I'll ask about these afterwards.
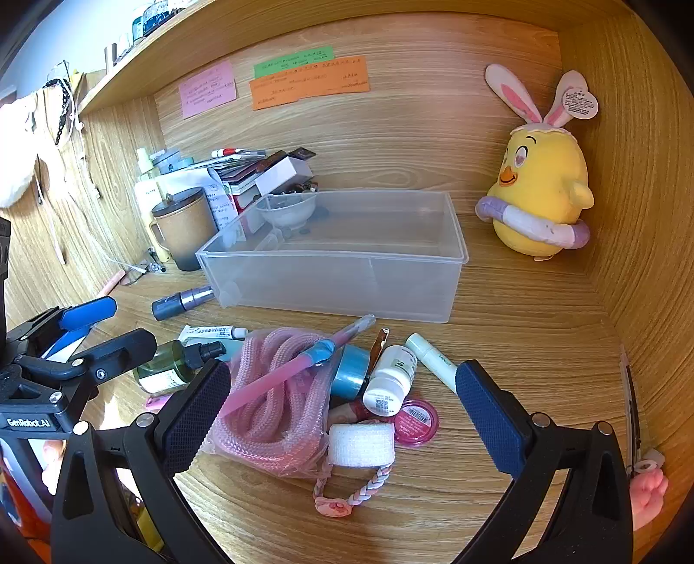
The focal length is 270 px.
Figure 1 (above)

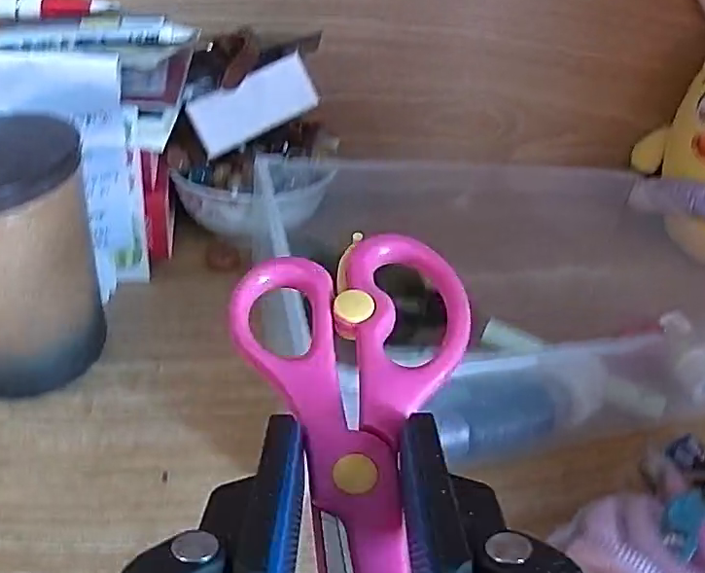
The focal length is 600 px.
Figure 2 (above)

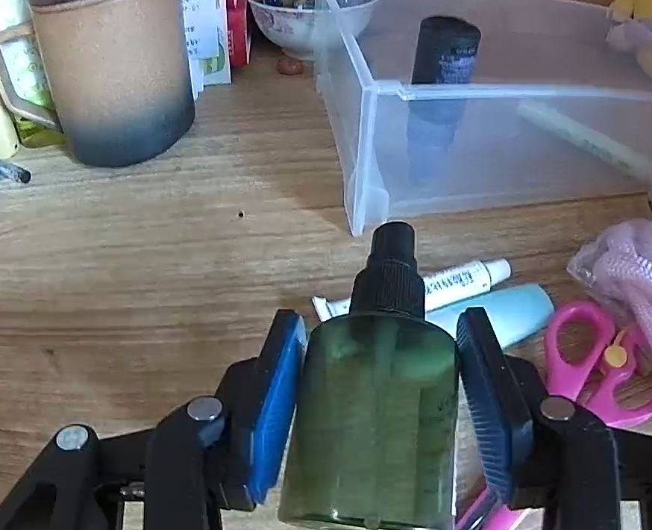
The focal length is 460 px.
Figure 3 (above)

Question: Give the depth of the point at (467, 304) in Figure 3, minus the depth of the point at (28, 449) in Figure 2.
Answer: -5.7 centimetres

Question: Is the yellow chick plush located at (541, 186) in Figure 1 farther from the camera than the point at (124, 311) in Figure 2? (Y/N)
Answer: N

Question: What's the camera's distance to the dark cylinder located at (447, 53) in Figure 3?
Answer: approximately 16.7 centimetres

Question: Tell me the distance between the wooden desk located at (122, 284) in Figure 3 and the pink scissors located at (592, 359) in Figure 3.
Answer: approximately 20.0 centimetres

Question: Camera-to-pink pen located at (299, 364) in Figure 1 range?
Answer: approximately 17.1 centimetres

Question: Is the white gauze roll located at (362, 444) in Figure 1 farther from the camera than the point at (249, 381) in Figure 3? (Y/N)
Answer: Y

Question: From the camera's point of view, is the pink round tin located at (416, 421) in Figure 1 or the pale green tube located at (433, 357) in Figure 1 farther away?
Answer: the pale green tube

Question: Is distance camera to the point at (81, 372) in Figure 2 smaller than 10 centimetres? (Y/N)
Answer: N

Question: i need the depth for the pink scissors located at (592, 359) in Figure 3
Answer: approximately 15.3 centimetres

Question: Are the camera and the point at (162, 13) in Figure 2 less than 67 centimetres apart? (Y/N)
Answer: Y

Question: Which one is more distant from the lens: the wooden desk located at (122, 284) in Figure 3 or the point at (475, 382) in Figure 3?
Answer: the wooden desk located at (122, 284) in Figure 3

